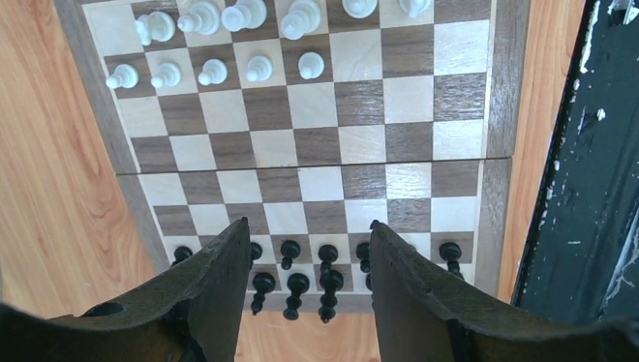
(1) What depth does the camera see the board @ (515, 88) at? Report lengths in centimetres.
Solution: Roughly 25.3 cm
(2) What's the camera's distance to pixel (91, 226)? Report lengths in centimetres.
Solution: Roughly 38.6 cm
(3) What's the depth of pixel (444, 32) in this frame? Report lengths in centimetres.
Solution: Roughly 24.3 cm
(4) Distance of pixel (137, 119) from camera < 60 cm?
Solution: Yes
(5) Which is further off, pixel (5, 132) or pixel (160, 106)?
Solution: Pixel (5, 132)
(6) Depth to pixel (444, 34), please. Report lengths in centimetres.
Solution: Roughly 24.3 cm
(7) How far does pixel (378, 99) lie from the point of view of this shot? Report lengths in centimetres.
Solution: Roughly 26.7 cm
